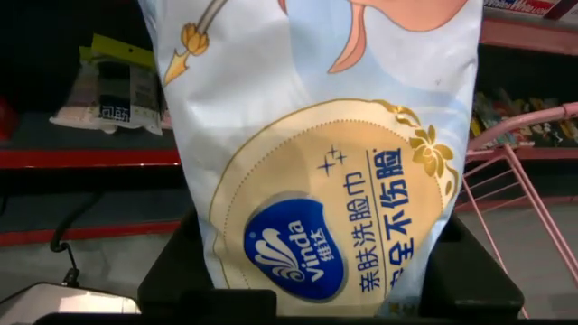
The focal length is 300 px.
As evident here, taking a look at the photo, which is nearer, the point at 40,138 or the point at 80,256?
the point at 40,138

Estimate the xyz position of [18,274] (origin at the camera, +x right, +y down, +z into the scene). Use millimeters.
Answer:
(-825, 341, 902)

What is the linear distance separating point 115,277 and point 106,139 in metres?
0.537

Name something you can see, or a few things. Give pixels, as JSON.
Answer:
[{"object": "pale blue tissue pack", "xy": [315, 135]}]

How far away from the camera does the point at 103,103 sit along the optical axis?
2.113 feet

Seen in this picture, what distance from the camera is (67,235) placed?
0.929 m

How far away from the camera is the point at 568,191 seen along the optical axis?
1474mm

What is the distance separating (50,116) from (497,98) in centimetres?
148.2

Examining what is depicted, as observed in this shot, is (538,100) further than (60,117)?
Yes

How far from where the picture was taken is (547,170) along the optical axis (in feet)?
4.882

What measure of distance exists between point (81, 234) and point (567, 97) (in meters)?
2.074

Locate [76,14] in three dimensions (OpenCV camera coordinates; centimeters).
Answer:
(-48.3, -34.1, 66.9)

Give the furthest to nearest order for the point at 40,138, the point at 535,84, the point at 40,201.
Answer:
the point at 535,84, the point at 40,201, the point at 40,138

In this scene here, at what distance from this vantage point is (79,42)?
72.1cm

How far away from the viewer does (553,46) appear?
22.08 inches

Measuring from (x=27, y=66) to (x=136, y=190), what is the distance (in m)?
0.454

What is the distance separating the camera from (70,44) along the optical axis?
72.1 cm

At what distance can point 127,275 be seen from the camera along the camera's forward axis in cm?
96.4
